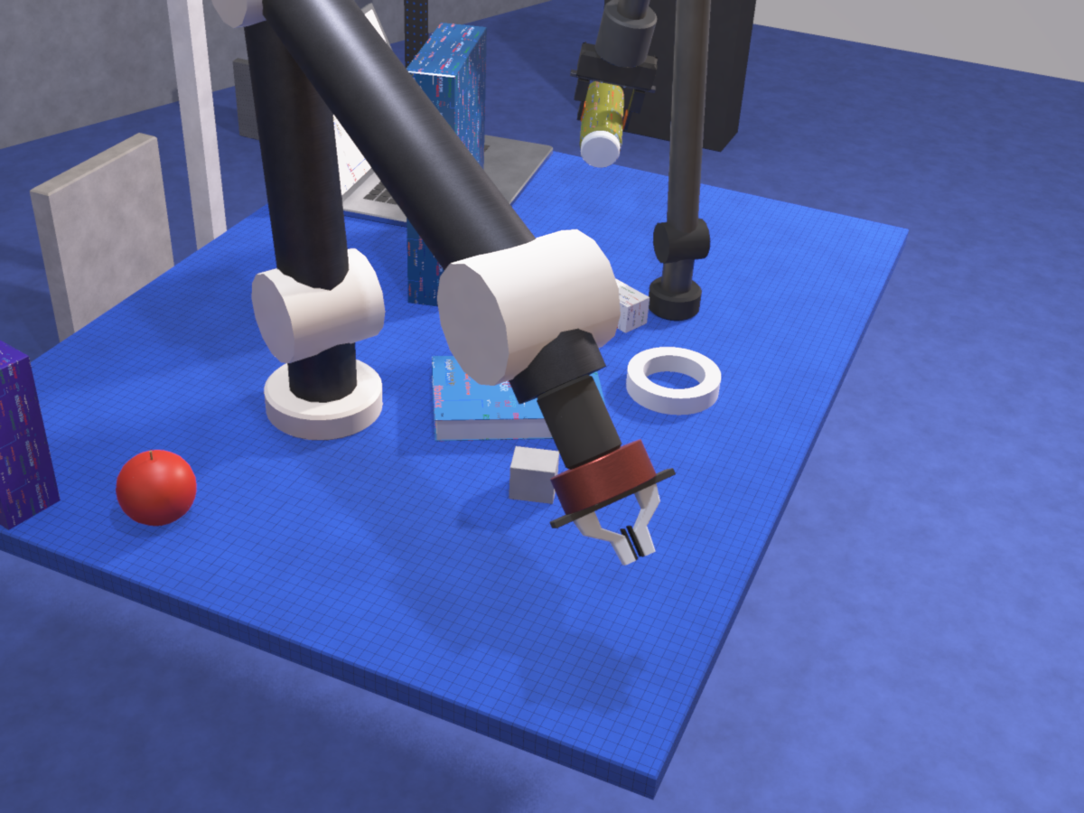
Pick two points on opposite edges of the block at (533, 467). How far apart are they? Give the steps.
Real size ≈ 5.5 cm
Endpoints: (530, 500), (536, 449)
Apparent size = sqrt((536 - 530)^2 + (500 - 449)^2) = 51 px
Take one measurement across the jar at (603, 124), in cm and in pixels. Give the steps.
Real size ≈ 5.9 cm
Endpoints: (580, 123), (622, 125)
Apparent size = sqrt((622 - 580)^2 + (125 - 123)^2) = 42 px
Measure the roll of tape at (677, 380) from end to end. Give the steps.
Real size ≈ 11.1 cm
Endpoints: (626, 376), (719, 385)
Apparent size = sqrt((719 - 626)^2 + (385 - 376)^2) = 93 px
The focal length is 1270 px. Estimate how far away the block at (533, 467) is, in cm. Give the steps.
Depth = focal length * real size / apparent size = 1270 * 5.5 / 51 = 137.0 cm
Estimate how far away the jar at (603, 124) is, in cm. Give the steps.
Depth = focal length * real size / apparent size = 1270 * 5.9 / 42 = 178.4 cm
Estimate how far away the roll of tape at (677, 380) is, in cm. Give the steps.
Depth = focal length * real size / apparent size = 1270 * 11.1 / 93 = 151.6 cm
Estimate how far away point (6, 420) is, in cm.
122.3
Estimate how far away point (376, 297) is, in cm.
138.1
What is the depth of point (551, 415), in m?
1.010
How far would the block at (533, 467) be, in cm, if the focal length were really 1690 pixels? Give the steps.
Depth = focal length * real size / apparent size = 1690 * 5.5 / 51 = 182.3 cm
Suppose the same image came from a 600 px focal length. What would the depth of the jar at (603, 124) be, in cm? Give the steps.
Depth = focal length * real size / apparent size = 600 * 5.9 / 42 = 84.3 cm
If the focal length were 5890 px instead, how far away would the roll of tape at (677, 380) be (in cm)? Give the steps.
Depth = focal length * real size / apparent size = 5890 * 11.1 / 93 = 703.0 cm
